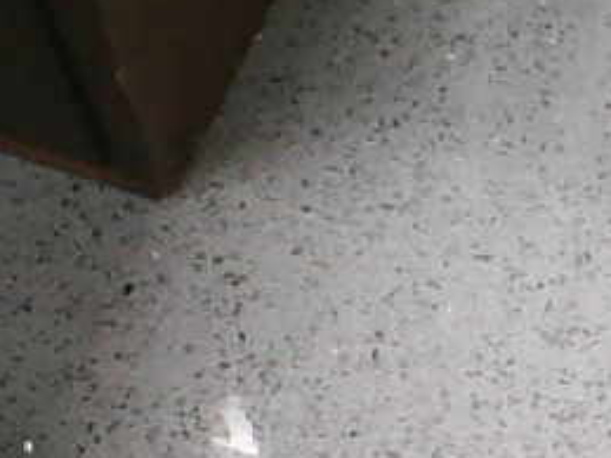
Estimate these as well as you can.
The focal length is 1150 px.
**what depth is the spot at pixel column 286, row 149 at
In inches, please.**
12.1

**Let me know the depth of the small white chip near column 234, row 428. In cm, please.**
27.2

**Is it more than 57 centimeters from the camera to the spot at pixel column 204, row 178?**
nope

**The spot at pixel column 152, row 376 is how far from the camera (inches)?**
11.0

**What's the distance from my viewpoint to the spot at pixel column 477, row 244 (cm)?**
29.0

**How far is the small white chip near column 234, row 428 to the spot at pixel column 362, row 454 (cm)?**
3.1

